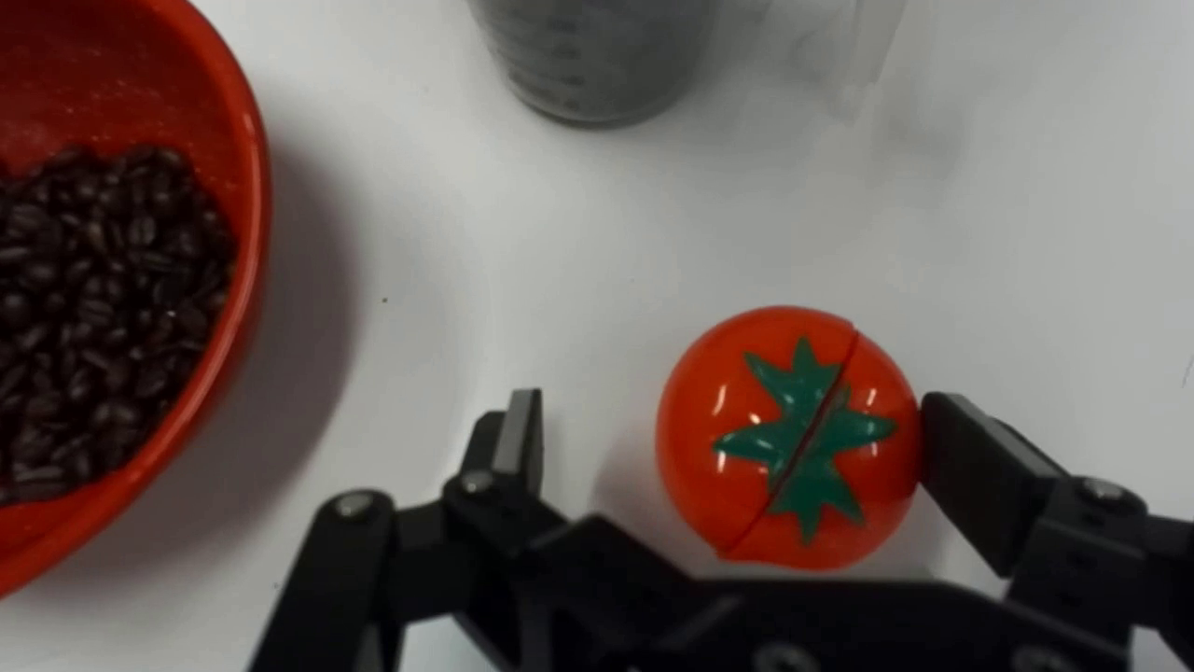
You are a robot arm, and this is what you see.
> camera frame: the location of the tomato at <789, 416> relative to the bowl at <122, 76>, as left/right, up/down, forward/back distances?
Right 175 mm, down 91 mm and back 54 mm
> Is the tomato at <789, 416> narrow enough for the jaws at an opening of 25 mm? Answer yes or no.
No
